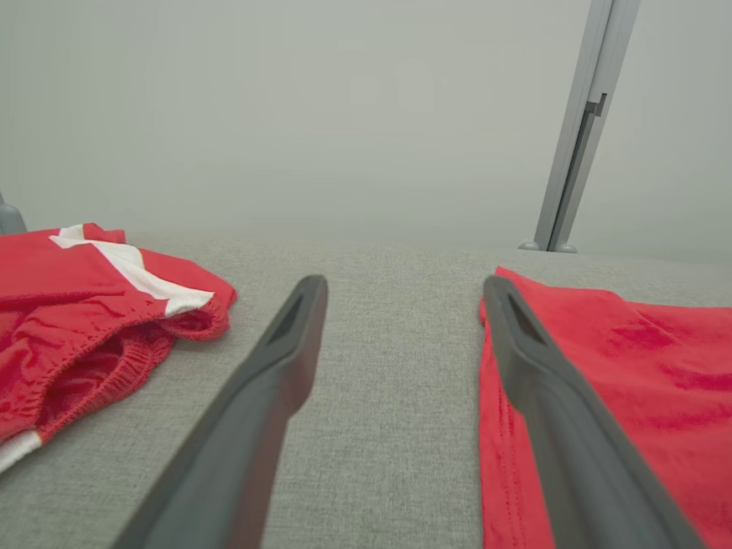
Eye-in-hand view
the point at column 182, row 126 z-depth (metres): 0.699
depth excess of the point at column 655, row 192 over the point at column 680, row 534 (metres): 0.599
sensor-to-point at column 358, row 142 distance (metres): 0.672
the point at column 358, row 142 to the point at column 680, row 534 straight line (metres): 0.676
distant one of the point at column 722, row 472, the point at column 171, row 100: point at column 171, row 100
